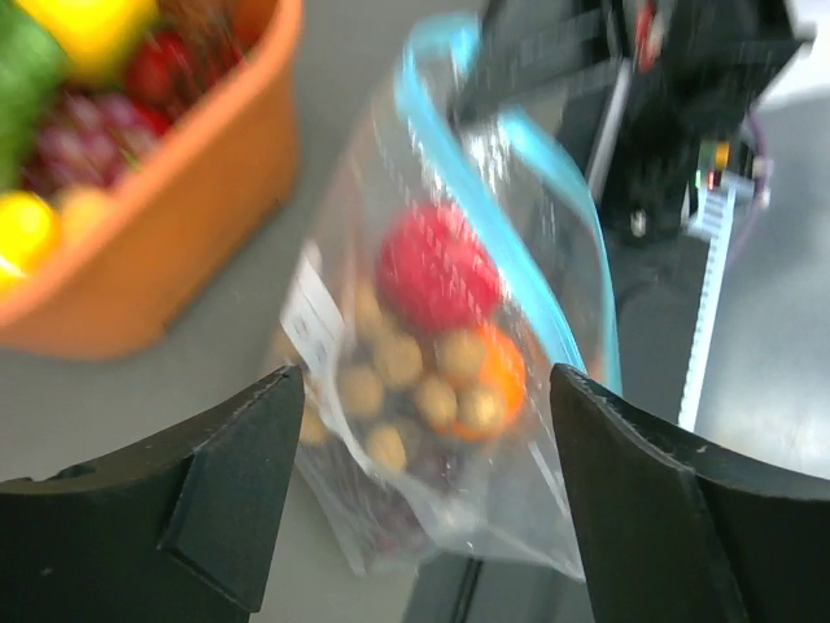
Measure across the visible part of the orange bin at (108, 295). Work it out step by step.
Real size ≈ 21.6 cm
Edge pixels: (59, 356), (291, 62)
Apparent size = √((291 - 59)² + (356 - 62)²) = 375 px
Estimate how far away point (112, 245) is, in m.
0.22
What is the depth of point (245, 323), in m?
0.38
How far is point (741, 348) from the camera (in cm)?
40.8
